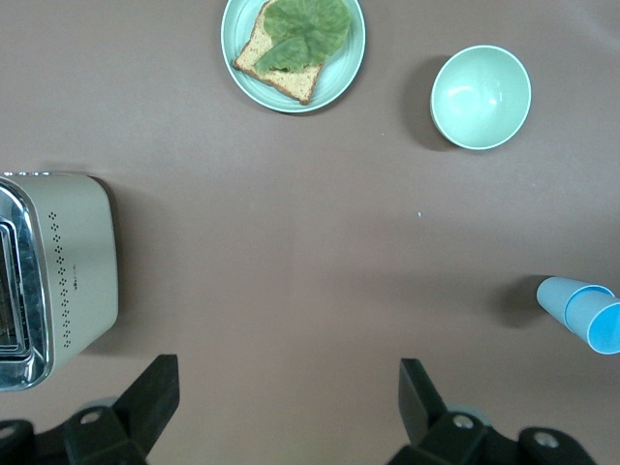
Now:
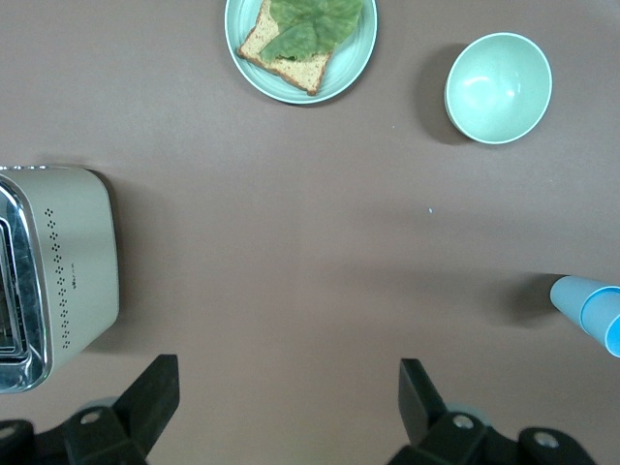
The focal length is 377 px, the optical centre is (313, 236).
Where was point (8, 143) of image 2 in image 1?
[13, 152]
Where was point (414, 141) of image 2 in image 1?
[402, 148]
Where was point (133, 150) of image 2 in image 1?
[133, 158]
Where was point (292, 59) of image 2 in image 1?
[285, 70]
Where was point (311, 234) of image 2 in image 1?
[304, 238]
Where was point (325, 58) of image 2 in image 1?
[316, 69]
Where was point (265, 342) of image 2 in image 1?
[261, 343]
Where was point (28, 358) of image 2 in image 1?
[30, 357]
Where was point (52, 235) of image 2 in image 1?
[55, 238]
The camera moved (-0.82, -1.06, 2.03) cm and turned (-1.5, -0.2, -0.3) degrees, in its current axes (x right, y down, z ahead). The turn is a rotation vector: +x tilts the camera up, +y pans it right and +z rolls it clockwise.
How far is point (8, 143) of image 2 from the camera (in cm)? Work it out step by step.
Match in image 1: (13, 152)
Lens distortion: small
Corrected for the turn = (13, 152) rotated by (1.5, 0.2, 0.3) degrees = (14, 140)
Parallax in x = 14 − 8 = 6 px, too small to triangulate
Depth by eye ≈ 53.9 cm
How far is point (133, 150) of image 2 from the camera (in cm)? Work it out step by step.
Match in image 1: (133, 158)
Lens distortion: small
Corrected for the turn = (133, 158) rotated by (1.5, 0.2, 0.3) degrees = (134, 147)
Parallax in y = 147 − 150 = -3 px, too small to triangulate
Depth by eye ≈ 54.2 cm
